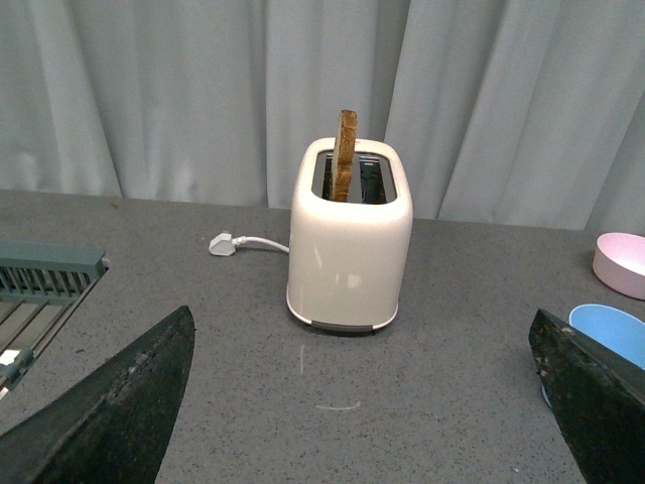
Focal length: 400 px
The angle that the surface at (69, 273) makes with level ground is 88 deg.
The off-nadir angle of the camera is 57 deg.
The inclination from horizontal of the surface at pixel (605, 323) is 36 deg.
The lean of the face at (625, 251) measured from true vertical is 34 deg.
